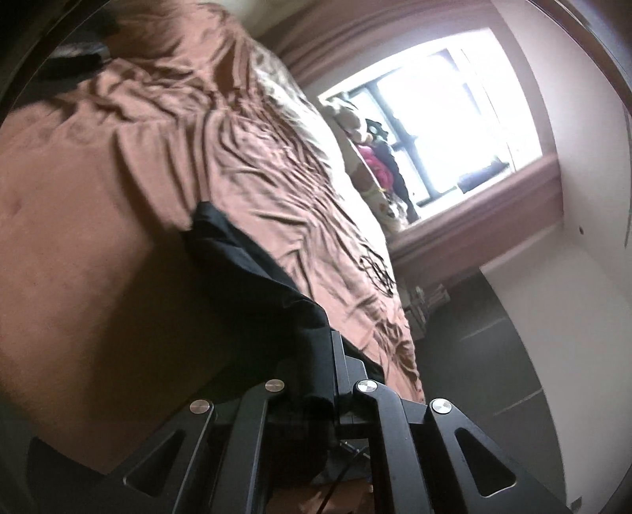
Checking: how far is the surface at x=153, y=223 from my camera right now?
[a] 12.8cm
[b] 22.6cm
b
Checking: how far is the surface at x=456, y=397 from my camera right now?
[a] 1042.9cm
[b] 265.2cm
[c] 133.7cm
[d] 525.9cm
c
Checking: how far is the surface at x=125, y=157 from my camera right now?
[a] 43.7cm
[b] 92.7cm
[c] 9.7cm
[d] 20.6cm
d
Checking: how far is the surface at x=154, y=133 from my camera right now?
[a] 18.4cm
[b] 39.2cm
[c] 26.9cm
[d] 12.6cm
c
